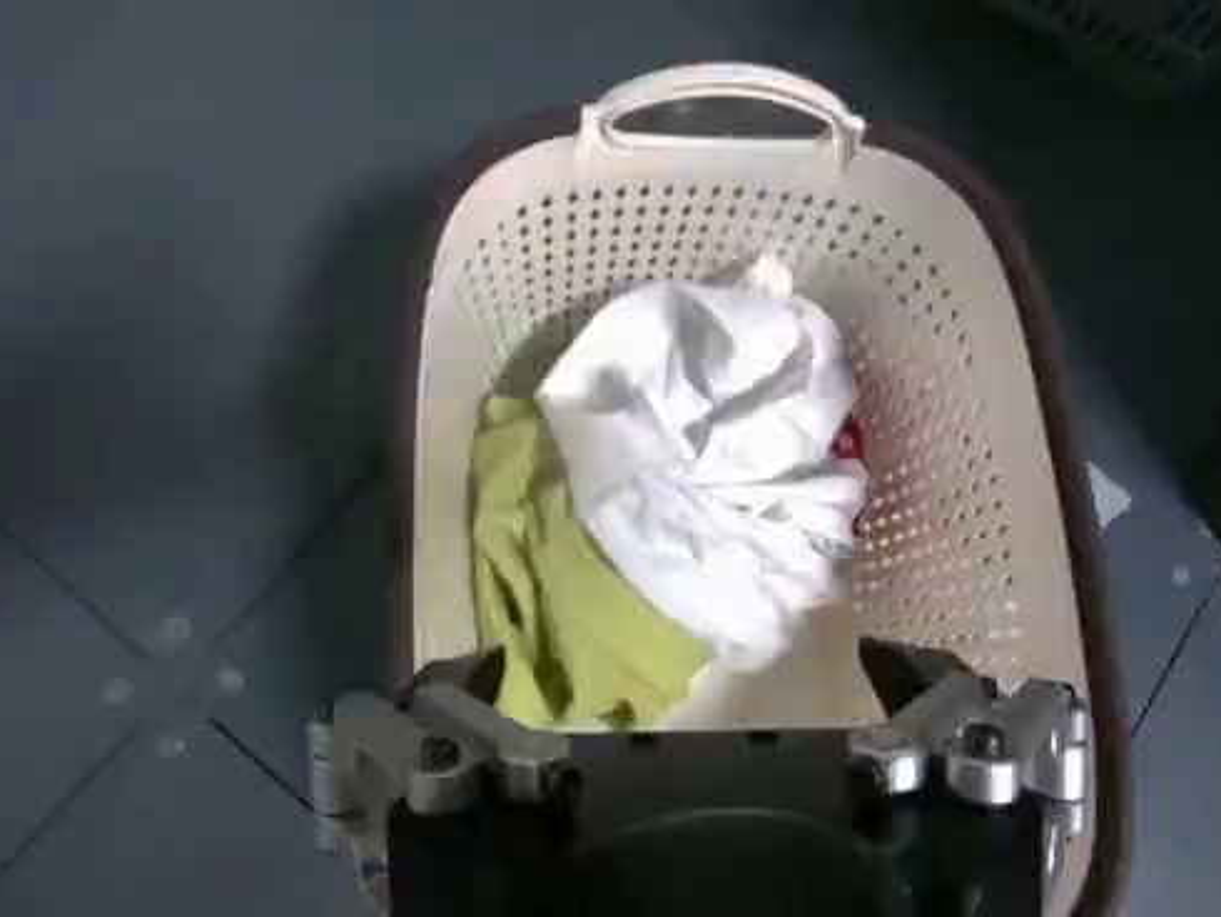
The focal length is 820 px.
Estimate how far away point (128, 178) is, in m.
0.598
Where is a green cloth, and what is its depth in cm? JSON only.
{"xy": [606, 661], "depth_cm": 44.7}
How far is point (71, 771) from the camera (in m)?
0.488
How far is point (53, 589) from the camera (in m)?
0.515
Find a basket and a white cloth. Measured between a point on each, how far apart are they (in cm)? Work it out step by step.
Basket: pixel (594, 208), depth ≈ 44.4 cm
White cloth: pixel (693, 397), depth ≈ 47.0 cm
Gap in the image plane ≈ 11.5 cm
Depth gap = 47.0 − 44.4 = 2.6 cm
Total distance = √(gap in the image plane² + depth gap²) = √(11.5² + 2.6²) = 11.8 cm
